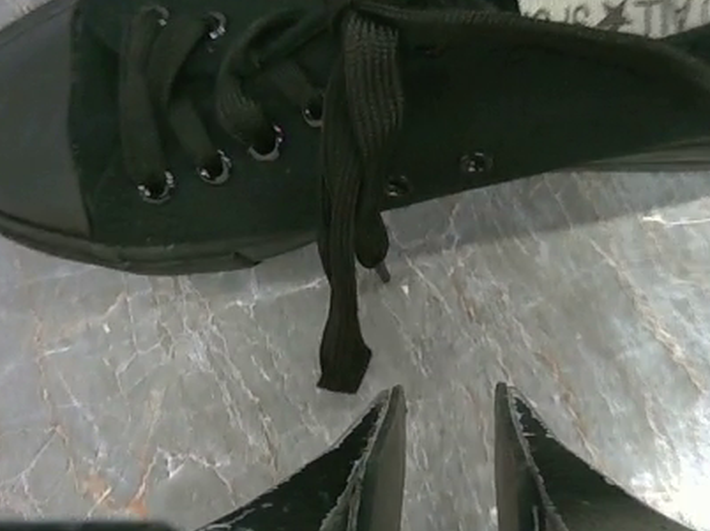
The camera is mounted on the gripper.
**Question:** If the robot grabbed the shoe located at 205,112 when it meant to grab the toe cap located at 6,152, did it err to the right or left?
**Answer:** right

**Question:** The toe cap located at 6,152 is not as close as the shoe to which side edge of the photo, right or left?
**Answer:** right

